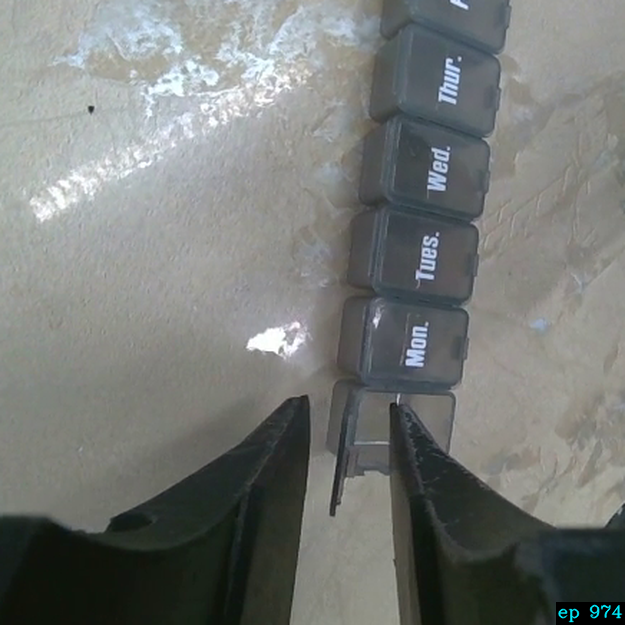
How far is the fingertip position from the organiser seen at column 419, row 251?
59 millimetres
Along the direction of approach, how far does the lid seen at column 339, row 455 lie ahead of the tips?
8 millimetres
